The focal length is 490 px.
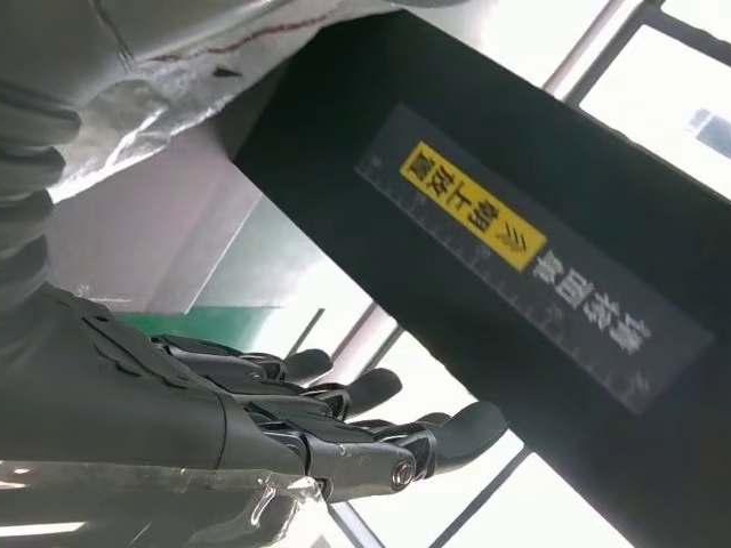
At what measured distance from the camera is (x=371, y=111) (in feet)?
0.960

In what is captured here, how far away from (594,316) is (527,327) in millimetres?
31

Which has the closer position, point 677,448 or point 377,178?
point 677,448

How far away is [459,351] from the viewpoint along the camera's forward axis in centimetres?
25.4

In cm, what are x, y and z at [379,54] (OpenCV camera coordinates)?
(0.9, -13.1, 29.3)

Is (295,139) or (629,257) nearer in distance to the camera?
(629,257)

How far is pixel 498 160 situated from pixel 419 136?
0.159ft

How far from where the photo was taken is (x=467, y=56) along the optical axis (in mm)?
265

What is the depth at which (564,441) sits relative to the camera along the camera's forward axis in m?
0.224

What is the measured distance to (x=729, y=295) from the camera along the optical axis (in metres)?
0.196

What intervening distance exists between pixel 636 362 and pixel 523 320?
5.2 centimetres

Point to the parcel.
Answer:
[182, 67]

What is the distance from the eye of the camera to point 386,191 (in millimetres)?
283

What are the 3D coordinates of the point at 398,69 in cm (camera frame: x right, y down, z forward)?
(1.9, -11.9, 28.6)

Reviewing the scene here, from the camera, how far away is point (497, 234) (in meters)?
0.248

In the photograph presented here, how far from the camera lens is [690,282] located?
20.4 cm

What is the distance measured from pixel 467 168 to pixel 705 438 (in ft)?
0.537

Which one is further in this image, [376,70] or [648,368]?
[376,70]
